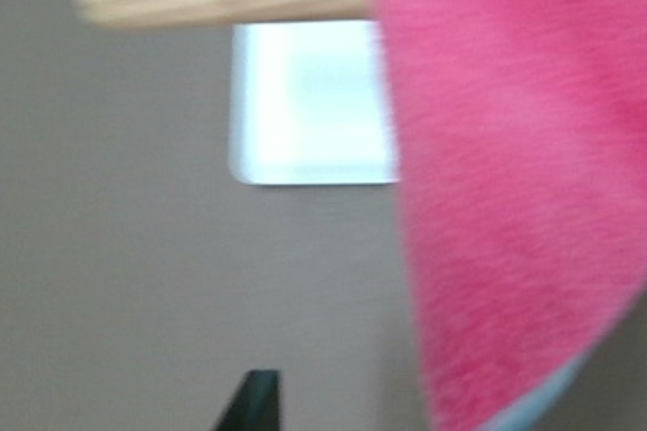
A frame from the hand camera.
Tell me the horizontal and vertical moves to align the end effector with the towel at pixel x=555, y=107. 39 mm to the right / 72 mm up
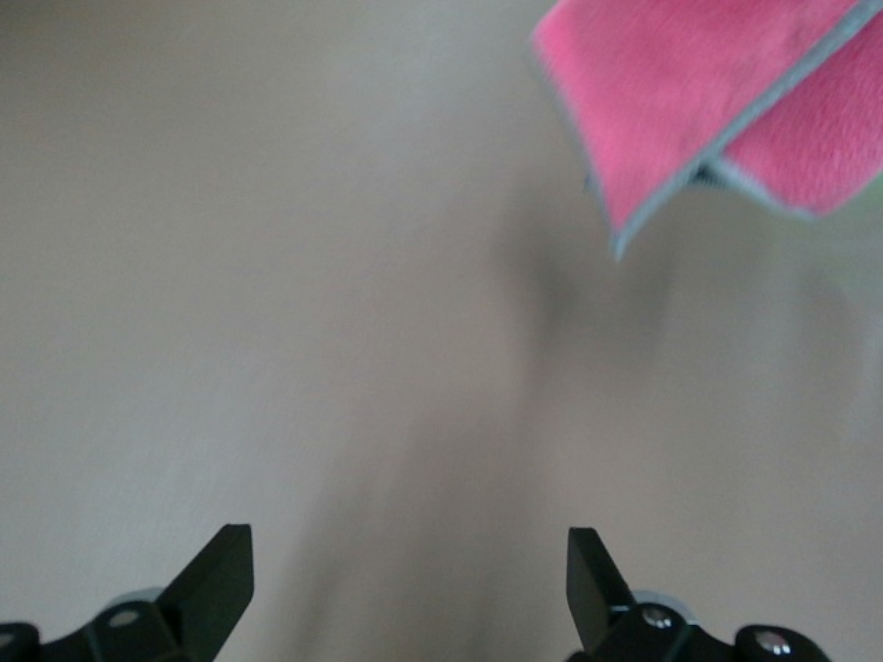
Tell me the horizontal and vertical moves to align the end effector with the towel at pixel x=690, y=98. 95 mm to the right / 143 mm up
